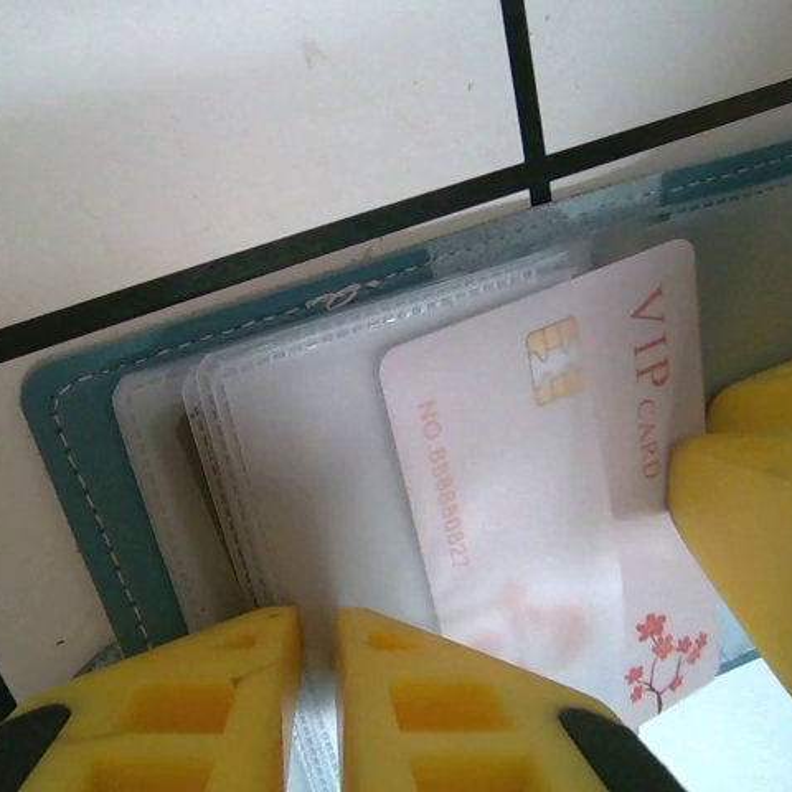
wrist view, how much up or down to line the jaws with the pale pink card at pixel 555,480? (in cm) Reply in plain English. Moving 1.8 centimeters up aligns it.
How much approach distance remains between the fingertips and the pale pink card at pixel 555,480? (in cm) Reply in plain English. About 1.4 centimeters along the axis.
so is the pale pink card at pixel 555,480 left of the tool tip or what
Yes or no? no
